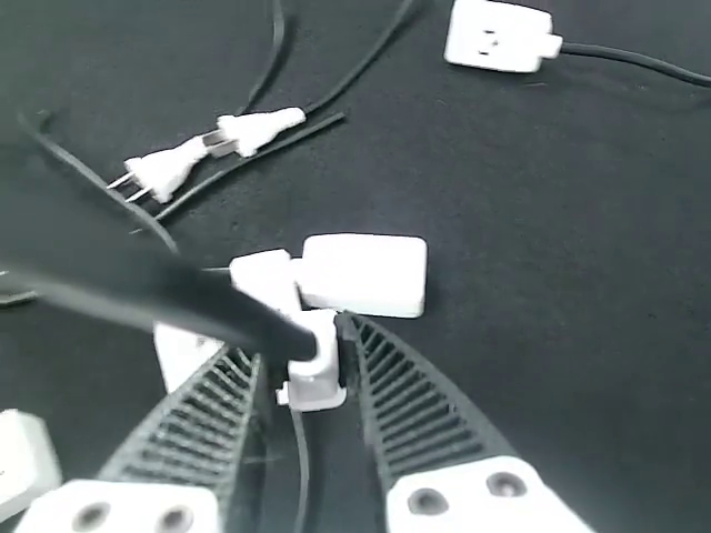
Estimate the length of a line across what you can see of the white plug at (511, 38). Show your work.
Real size: about 6.1 cm
Edges: (448, 28), (560, 46)
Size in pixels = sqrt((560 - 448)^2 + (46 - 28)^2) = 113 px
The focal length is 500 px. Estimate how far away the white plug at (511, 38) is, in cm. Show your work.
Depth = focal length * real size / size in pixels = 500 * 6.1 / 113 = 27.0 cm
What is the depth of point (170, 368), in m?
0.178
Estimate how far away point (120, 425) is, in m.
0.191
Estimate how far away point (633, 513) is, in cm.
18.1
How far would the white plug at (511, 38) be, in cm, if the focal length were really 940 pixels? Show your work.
Depth = focal length * real size / size in pixels = 940 * 6.1 / 113 = 50.7 cm
